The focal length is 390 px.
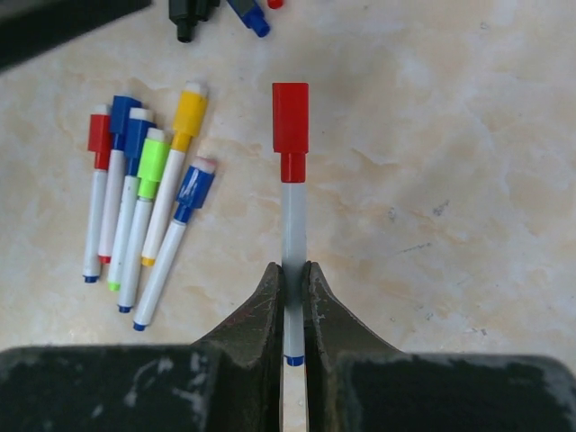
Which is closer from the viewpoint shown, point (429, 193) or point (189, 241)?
point (429, 193)

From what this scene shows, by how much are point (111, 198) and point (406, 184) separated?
0.178m

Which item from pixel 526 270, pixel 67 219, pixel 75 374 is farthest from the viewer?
pixel 67 219

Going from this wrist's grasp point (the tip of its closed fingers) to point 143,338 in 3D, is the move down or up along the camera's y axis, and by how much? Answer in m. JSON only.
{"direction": "down", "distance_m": 0.056}

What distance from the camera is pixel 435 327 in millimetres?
202

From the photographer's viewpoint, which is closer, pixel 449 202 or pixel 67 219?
pixel 449 202

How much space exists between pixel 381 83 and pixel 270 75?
6.4 cm

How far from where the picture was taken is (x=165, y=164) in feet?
0.786

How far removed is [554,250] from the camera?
0.615ft

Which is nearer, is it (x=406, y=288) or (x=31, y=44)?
(x=31, y=44)

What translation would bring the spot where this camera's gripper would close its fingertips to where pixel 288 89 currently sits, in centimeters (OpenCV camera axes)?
(-0.4, -6.4, -1.9)

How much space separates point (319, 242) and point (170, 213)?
0.094 metres

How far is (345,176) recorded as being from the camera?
8.52 inches

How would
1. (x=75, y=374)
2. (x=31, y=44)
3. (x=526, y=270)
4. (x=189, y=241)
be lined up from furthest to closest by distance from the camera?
(x=189, y=241)
(x=526, y=270)
(x=31, y=44)
(x=75, y=374)

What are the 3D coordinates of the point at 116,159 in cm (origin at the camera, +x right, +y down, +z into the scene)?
(-10.5, -3.5, 24.5)

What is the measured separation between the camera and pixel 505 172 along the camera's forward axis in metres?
0.194

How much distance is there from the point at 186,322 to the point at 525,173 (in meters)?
0.209

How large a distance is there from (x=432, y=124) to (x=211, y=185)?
131 mm

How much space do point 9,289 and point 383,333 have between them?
0.840 ft

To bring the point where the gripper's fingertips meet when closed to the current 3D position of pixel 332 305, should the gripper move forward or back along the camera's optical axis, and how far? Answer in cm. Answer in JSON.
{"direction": "back", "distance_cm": 4.8}

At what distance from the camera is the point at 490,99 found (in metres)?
0.196

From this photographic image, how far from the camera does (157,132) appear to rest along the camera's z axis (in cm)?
23.6

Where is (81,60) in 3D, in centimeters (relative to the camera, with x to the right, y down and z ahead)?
(-13.7, -10.3, 26.4)

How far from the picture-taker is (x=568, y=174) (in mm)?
186

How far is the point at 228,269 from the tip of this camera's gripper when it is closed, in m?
0.095

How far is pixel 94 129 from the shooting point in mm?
244

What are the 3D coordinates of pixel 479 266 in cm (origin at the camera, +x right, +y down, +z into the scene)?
(10.0, 2.6, 19.7)
